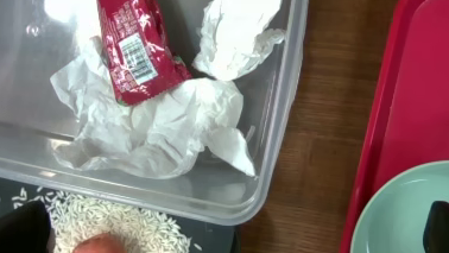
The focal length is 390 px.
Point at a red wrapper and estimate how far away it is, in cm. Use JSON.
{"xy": [147, 71], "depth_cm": 26.2}
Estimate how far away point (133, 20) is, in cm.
26.5
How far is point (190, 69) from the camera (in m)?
0.289
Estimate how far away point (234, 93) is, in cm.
26.9
